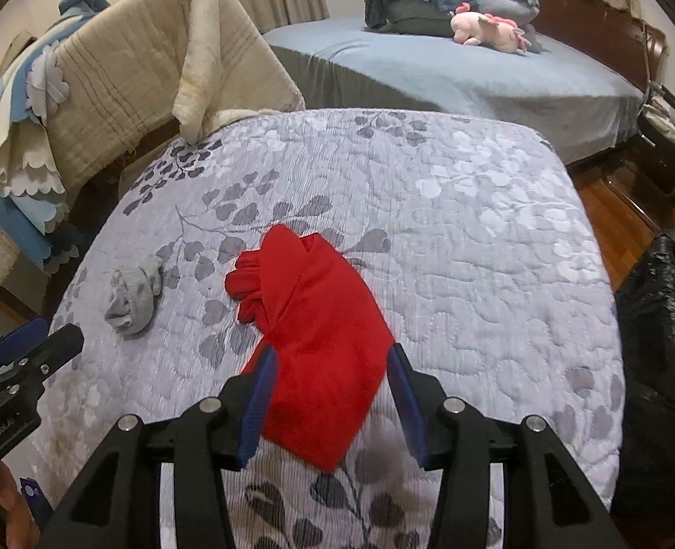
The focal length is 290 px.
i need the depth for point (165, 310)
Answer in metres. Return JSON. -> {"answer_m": 0.202}
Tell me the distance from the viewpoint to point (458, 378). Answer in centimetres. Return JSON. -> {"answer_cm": 14.6}
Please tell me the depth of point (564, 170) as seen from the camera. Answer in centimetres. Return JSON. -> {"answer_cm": 22.6}
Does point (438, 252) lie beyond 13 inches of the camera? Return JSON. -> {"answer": false}
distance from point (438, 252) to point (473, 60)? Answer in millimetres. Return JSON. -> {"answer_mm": 754}
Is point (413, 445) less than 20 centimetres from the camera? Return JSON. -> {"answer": true}
